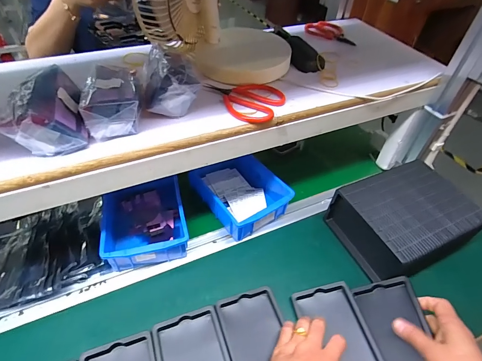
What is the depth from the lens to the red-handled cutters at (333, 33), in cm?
66.3
